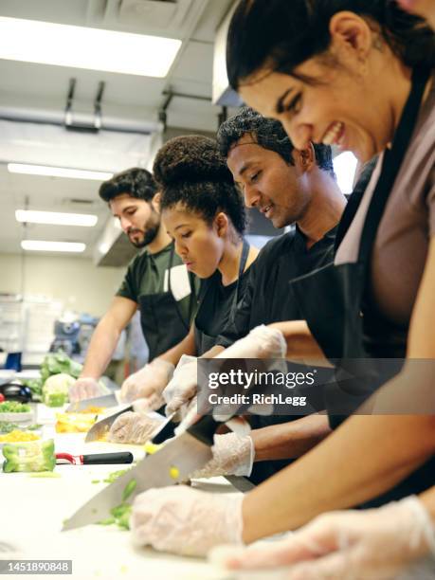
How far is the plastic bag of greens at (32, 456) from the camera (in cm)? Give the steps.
Edge pixels: (3, 459), (55, 455)
True span ≈ 12.3 cm
Span in pixels = √((55 − 3)² + (459 − 455)²) = 52 px
Focal length ≈ 570 px
Depth = focal length × true span / span in pixels = 570 × 12.3 / 52 = 134.8 cm
